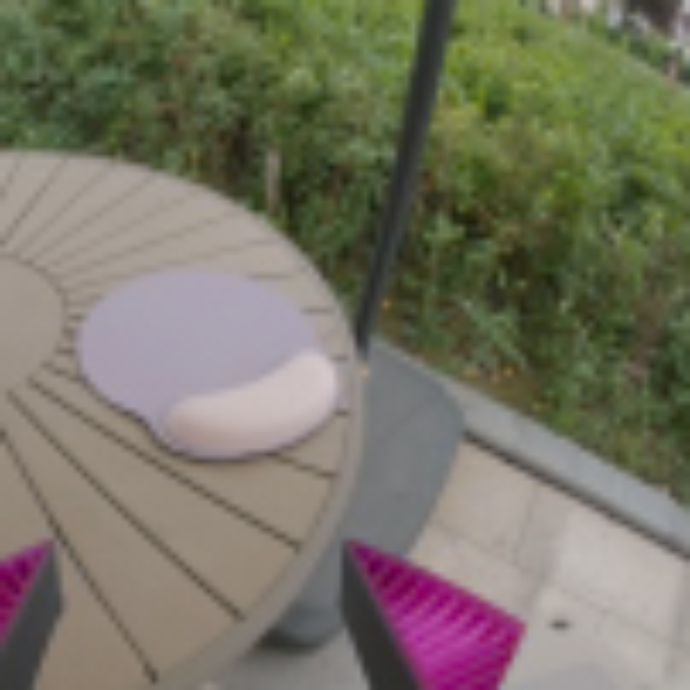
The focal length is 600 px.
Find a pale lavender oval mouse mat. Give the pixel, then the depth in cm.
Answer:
(215, 372), 53.4 cm

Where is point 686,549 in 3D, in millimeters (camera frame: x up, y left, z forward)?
(-611, -1088, 1514)

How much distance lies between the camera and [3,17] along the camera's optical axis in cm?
201.2

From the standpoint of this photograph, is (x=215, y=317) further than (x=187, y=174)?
No

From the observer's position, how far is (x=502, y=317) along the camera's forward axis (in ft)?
5.596

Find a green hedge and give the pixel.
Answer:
(467, 112)

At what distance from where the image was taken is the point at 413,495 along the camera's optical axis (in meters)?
1.338

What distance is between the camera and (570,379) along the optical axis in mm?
1681

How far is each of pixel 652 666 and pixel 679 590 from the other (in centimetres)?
29.1

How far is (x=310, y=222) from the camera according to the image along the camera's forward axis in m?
1.916

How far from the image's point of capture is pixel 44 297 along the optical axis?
554 millimetres

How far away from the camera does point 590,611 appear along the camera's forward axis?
1329 mm

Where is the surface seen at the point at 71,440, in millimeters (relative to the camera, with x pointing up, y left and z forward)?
(-78, 213, 436)

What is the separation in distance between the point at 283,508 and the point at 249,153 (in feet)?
5.512

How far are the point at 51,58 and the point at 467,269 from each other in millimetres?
1909

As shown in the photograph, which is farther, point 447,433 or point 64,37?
point 64,37

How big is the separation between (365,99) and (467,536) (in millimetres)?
1223

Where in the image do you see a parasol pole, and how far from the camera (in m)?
(440, 44), 0.912 m

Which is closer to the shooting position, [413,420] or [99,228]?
[99,228]

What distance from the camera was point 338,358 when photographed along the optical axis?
1.959 ft
